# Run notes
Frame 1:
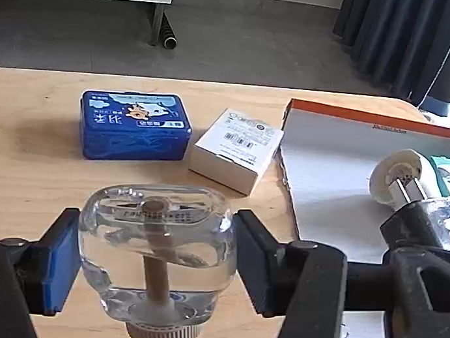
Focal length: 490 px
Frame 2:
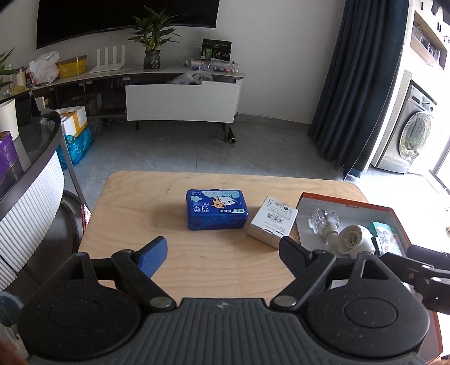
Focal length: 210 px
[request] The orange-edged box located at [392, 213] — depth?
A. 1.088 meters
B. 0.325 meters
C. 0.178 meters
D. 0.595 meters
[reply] B
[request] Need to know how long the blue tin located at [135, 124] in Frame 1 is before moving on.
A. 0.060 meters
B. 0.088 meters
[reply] B
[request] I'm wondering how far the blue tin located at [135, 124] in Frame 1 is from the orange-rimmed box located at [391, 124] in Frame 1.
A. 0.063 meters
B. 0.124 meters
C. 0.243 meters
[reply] C
